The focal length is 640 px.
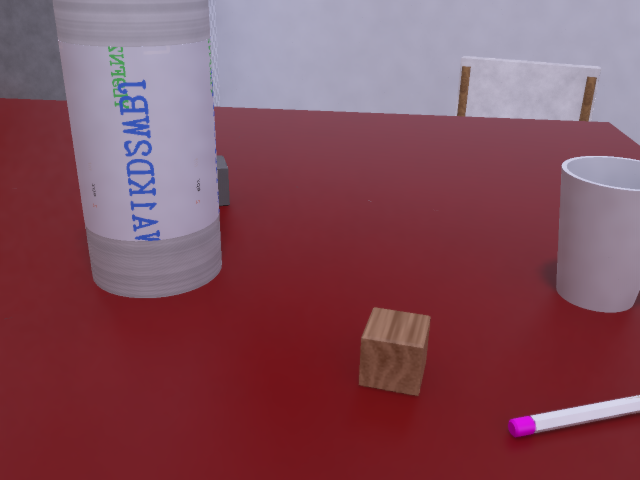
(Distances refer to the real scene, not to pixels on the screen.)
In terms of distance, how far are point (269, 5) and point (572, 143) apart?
114.27 inches

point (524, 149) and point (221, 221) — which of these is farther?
point (524, 149)

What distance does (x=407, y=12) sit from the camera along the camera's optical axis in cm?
308.6

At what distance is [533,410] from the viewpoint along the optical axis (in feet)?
1.02

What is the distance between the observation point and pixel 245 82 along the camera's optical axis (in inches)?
142.13

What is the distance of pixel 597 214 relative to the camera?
37.2 centimetres

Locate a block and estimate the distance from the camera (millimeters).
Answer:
(394, 351), 312 millimeters

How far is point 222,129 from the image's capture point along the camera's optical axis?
2.614 ft

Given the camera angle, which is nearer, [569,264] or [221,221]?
[569,264]

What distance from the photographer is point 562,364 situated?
0.35m

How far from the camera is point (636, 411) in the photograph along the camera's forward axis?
0.31 metres

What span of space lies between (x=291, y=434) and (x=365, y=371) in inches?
2.03

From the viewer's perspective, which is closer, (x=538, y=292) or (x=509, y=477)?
(x=509, y=477)

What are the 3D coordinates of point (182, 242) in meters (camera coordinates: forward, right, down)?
(0.400, -0.086, 0.002)

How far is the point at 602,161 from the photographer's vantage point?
0.42m

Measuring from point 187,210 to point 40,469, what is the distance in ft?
0.57

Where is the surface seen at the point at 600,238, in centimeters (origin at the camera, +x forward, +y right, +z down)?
(37.7, 16.7, -0.1)

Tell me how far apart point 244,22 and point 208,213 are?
129.86 inches
